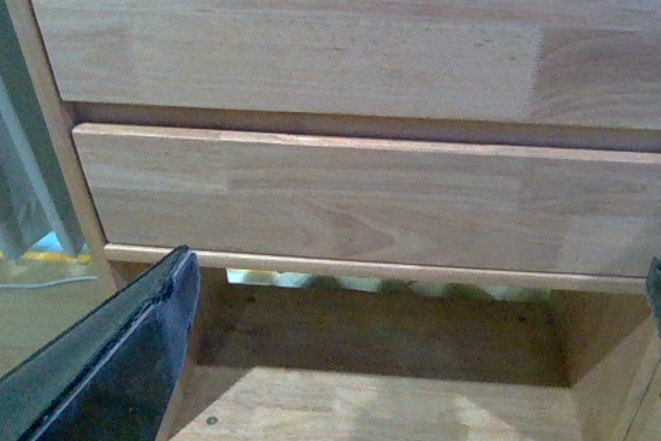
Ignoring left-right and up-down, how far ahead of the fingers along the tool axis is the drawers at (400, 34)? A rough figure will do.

Roughly 13 in.

